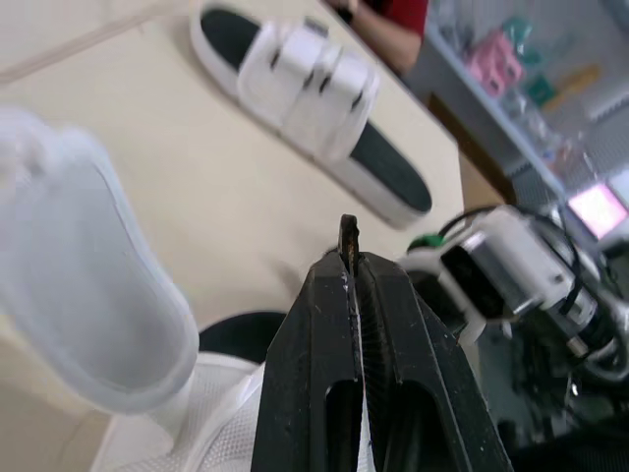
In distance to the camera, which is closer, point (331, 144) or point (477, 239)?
point (477, 239)

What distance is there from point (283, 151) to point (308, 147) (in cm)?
2.8

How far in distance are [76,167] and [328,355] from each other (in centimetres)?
7.3

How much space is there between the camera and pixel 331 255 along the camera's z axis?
3.75 inches

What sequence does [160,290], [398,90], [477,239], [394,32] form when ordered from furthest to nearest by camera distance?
[394,32] > [398,90] > [477,239] > [160,290]

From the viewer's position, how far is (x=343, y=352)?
0.203 feet

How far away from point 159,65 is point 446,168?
15.70 inches

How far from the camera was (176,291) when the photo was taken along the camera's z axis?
0.12 meters

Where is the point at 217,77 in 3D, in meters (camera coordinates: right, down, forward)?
(-0.074, -0.122, 0.294)

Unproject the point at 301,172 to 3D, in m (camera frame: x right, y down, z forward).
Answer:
(-0.011, -0.052, 0.313)

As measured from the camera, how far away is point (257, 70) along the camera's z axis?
290mm

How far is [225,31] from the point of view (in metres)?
0.30

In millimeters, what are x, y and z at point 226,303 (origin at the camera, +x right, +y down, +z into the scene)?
(-47, 36, 208)

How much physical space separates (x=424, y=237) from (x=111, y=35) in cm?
24.4

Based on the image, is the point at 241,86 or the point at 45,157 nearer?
the point at 45,157

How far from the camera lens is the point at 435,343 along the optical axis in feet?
0.22

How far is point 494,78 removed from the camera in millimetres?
1341

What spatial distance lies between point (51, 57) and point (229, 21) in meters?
0.14

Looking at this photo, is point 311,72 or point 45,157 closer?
point 45,157

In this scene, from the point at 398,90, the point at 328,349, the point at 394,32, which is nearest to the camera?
the point at 328,349

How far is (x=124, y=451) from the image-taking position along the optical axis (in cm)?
14.0

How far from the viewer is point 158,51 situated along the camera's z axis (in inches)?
10.74

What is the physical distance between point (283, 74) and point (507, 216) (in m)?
0.20
